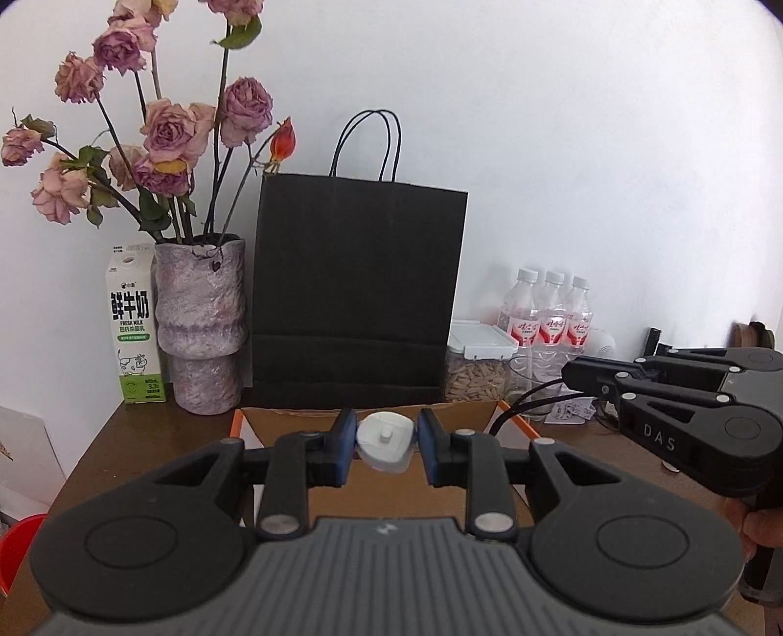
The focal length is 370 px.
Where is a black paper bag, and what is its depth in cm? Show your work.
Location: (355, 279)
Endpoints: (255, 254), (457, 268)
Size in pixels = √((457 - 255)² + (268 - 254)²) = 202 px
Real size ≈ 24.8 cm
Depth = focal length · real size / size in pixels = 370 · 24.8 / 202 = 45.4 cm
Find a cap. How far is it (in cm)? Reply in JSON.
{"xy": [526, 274], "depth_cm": 54.9}
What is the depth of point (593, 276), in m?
0.622
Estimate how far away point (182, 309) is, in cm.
39.9
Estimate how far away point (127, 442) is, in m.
0.371
